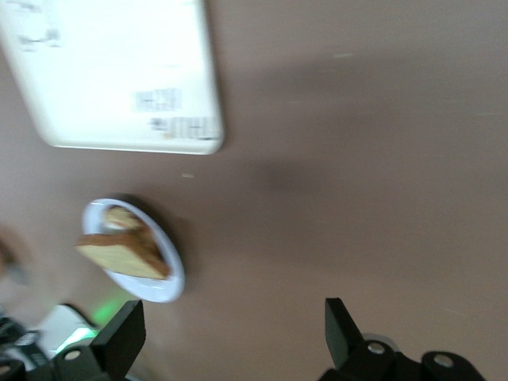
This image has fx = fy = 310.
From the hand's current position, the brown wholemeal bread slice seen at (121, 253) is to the left.
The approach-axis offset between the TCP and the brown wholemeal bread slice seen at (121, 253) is 316 millimeters.
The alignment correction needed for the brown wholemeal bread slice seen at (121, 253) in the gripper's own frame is 200 millimeters left and 75 millimeters down.
